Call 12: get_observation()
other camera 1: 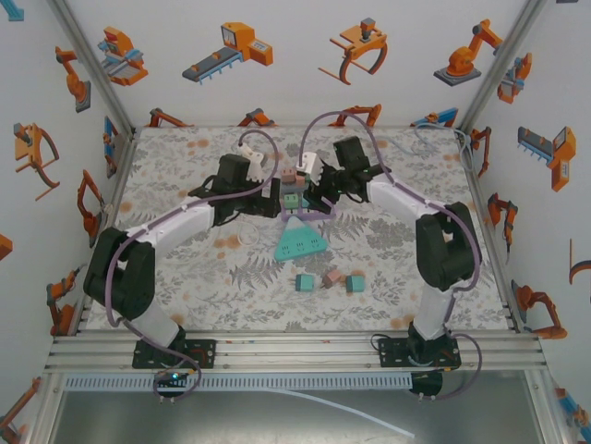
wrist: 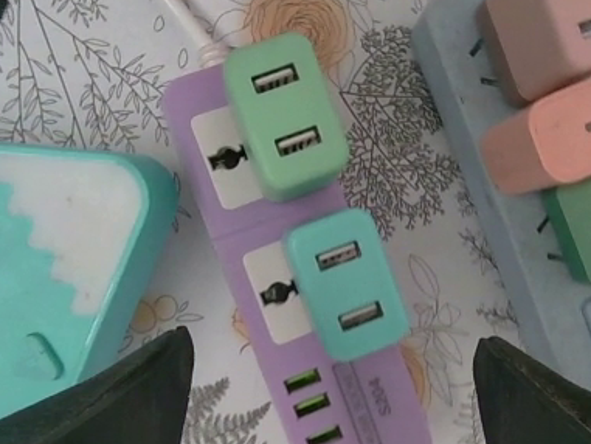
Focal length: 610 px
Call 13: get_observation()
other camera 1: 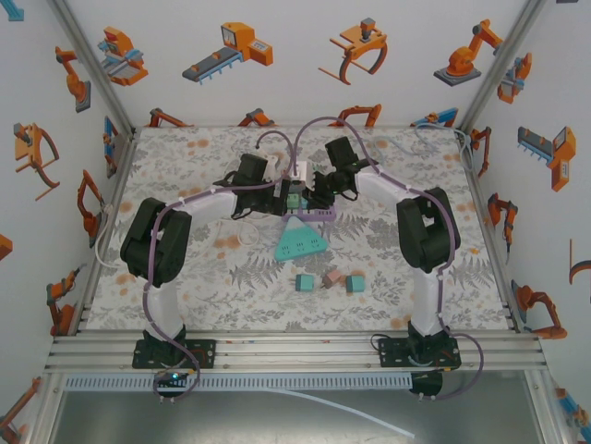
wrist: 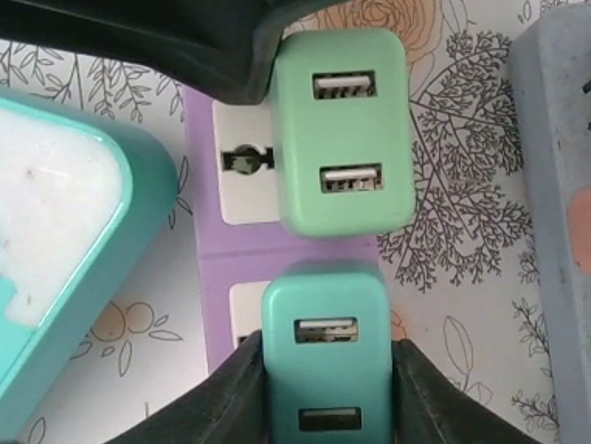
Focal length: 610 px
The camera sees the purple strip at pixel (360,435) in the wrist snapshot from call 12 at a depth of 0.212 metres.
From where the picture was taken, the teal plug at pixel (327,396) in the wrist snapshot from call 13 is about 0.120 metres away.
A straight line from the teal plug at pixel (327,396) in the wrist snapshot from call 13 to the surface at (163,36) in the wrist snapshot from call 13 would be 0.075 metres long.
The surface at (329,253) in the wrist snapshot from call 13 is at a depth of 0.164 metres.
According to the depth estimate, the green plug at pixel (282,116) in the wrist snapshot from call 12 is 0.169 metres from the camera.
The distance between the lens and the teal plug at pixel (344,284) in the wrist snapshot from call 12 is 0.168 metres.
